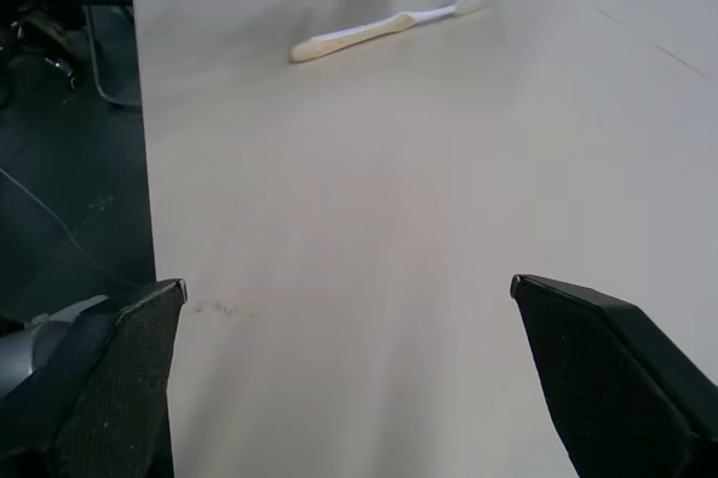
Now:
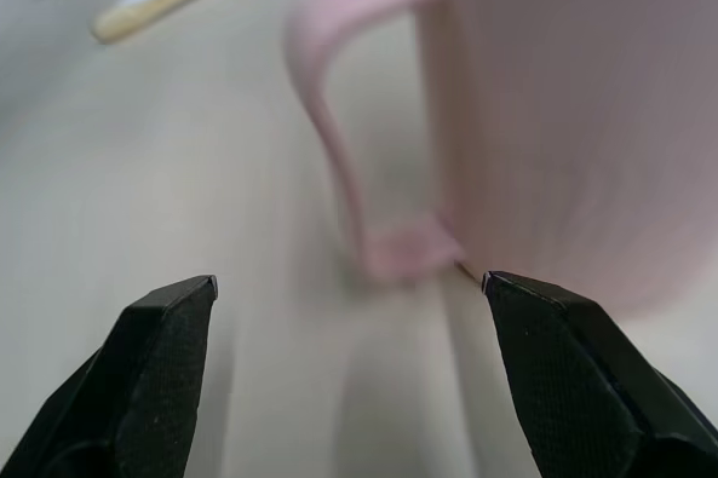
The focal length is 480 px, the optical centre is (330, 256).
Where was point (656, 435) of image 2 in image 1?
on the gripper
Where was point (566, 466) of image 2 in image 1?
on the gripper
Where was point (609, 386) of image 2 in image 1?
on the gripper
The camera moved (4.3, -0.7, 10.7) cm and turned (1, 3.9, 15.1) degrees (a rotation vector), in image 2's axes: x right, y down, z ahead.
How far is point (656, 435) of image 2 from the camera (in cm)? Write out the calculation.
Match in image 1: it moves with the camera, so can't triangulate
Depth ≈ 5.6 cm
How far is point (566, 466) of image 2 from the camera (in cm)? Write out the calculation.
Match in image 1: it moves with the camera, so can't triangulate
Depth ≈ 6.9 cm
